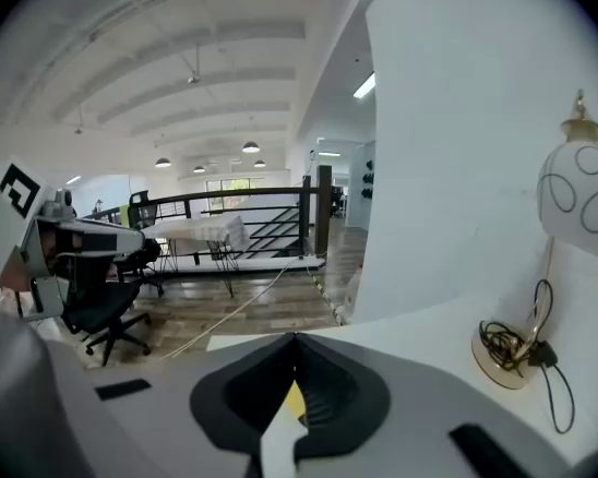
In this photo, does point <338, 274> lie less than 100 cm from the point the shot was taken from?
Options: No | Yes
No

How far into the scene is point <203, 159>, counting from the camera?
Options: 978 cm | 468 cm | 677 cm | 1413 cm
468 cm

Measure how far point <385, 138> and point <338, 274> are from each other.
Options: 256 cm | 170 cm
170 cm

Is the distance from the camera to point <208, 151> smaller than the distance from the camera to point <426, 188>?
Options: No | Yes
No

